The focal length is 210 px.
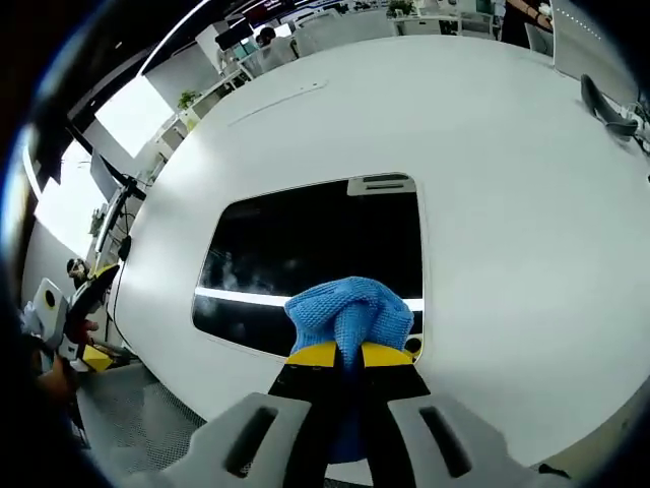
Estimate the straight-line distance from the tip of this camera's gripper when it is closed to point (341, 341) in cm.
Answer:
3.2

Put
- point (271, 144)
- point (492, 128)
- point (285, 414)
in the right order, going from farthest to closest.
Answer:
point (271, 144) > point (492, 128) > point (285, 414)

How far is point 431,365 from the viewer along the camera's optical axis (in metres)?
0.11

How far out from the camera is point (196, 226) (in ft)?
0.90

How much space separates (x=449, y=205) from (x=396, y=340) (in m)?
0.12

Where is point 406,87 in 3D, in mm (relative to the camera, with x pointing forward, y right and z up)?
(268, 117, 264)

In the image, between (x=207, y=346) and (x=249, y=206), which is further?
(x=249, y=206)

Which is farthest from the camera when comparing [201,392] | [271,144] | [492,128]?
[271,144]

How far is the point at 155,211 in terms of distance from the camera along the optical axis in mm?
402

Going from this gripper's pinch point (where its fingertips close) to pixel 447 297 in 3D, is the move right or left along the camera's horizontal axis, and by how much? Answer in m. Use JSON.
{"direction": "right", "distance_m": 0.064}

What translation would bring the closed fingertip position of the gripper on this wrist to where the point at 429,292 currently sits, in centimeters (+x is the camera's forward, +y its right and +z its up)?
(0.3, 5.0, 2.5)

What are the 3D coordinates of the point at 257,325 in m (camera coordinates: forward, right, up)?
(0.161, -0.066, -0.066)

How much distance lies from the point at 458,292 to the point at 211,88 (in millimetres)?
4392

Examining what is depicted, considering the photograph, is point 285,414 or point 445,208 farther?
point 445,208

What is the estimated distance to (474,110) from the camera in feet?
0.66

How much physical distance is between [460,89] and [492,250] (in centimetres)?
29.0

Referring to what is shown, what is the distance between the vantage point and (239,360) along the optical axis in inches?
6.22

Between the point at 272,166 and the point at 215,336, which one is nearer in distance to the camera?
the point at 215,336

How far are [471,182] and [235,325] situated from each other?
0.25 metres

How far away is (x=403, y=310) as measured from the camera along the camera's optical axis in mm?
110

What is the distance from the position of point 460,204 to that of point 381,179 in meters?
0.07

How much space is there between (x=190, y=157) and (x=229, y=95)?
660 mm

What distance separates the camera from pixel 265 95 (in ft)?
1.58

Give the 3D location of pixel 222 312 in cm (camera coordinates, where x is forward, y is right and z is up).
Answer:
(18.0, -11.0, -6.4)

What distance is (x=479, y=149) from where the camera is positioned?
17.1cm

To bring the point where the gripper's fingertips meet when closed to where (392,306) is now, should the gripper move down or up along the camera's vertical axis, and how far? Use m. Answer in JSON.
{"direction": "up", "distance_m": 0.023}

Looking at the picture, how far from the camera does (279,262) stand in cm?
18.1
